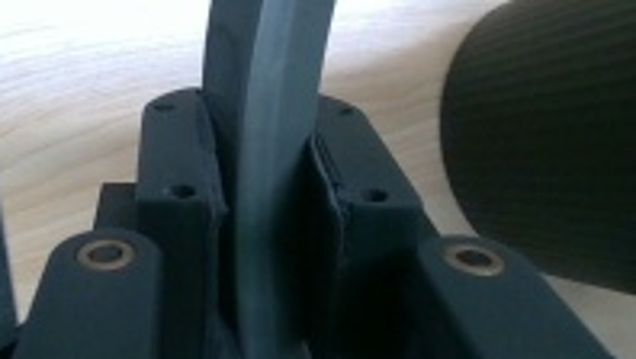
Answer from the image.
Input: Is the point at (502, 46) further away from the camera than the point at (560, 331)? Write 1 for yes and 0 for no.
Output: 1
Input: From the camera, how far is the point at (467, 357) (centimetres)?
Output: 6.6 centimeters
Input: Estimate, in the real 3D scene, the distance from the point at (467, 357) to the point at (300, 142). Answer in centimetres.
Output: 3.6 centimeters
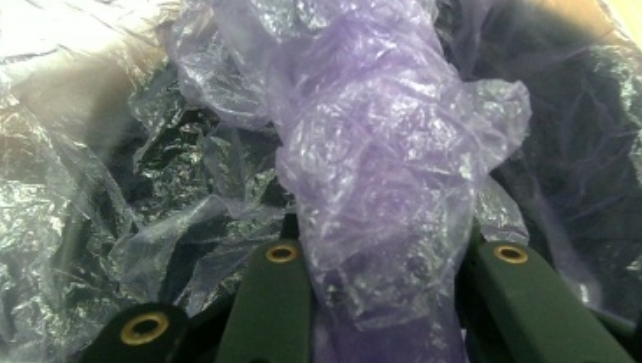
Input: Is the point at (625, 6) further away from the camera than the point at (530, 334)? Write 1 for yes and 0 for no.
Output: 1
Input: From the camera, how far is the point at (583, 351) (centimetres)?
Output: 5.0 centimeters
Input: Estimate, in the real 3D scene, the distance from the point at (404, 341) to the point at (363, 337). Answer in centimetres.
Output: 0.8 centimeters
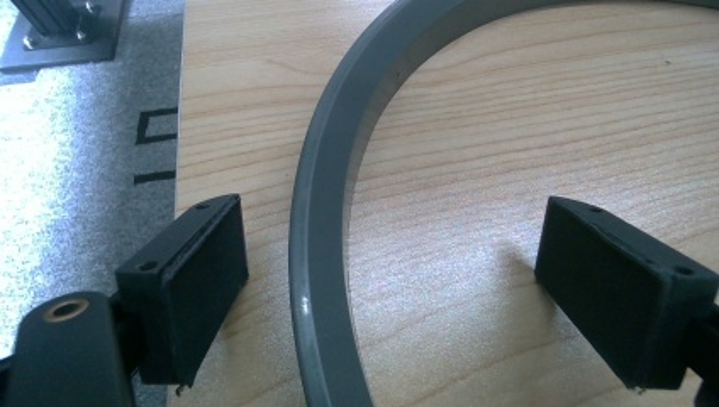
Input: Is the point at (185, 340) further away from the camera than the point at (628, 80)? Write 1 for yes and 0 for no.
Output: 0
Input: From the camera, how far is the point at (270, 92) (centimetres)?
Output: 13.5 centimeters
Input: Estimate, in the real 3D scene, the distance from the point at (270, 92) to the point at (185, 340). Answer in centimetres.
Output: 9.4 centimeters
